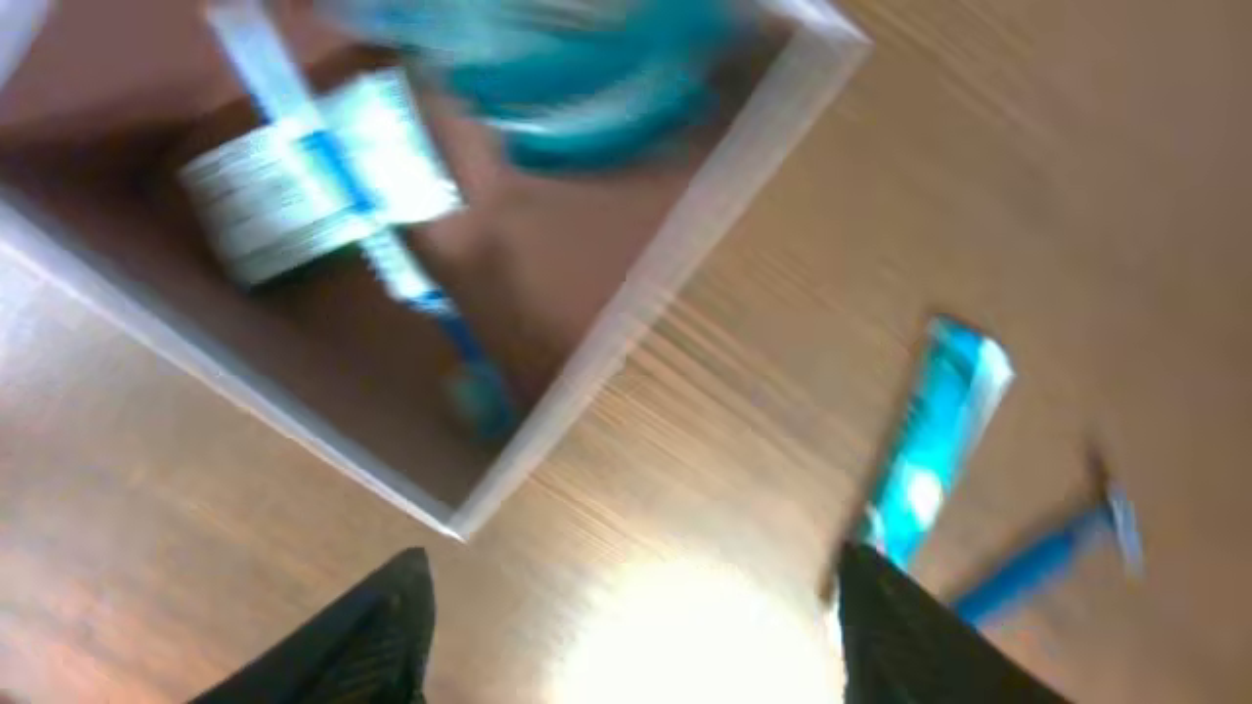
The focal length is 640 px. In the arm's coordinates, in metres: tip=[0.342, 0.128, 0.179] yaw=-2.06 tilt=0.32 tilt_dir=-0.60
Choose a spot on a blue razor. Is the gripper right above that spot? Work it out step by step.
Blue razor: pixel (1049, 548)
Where the gripper would land: (606, 382)
Offset right in the image: about 0.207 m
Offset up in the image: about -0.078 m
Image right, in the arm's axes = (cos(yaw), sin(yaw)) = (cos(-2.06), sin(-2.06)) = (-0.470, -0.883)
Image up, in the arm's axes = (-sin(yaw), cos(yaw)) = (0.883, -0.470)
Move = offset right * image right + offset up * image up = 0.207 * (-0.470, -0.883) + (-0.078) * (0.883, -0.470) = (-0.166, -0.146) m
New position = tip + move = (0.342, 0.128) + (-0.166, -0.146) = (0.176, -0.018) m
Distance to move = sqrt((-0.166)^2 + (-0.146)^2) = 0.221 m
Lined up (within 0.02 m)? 0.221 >= 0.02, so no
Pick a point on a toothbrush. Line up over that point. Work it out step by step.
Toothbrush: pixel (372, 216)
Where the gripper would land: (606, 382)
Offset right in the image: about -0.092 m
Offset up in the image: about 0.070 m
Image right, in the arm's axes = (cos(yaw), sin(yaw)) = (cos(-2.06), sin(-2.06)) = (-0.470, -0.883)
Image up, in the arm's axes = (-sin(yaw), cos(yaw)) = (0.883, -0.470)
Move = offset right * image right + offset up * image up = -0.092 * (-0.470, -0.883) + 0.070 * (0.883, -0.470) = (0.105, 0.048) m
New position = tip + move = (0.342, 0.128) + (0.105, 0.048) = (0.447, 0.176) m
Distance to move = sqrt(0.105^2 + 0.048^2) = 0.115 m
Lined up already (within 0.02 m)? 0.115 >= 0.02, so no
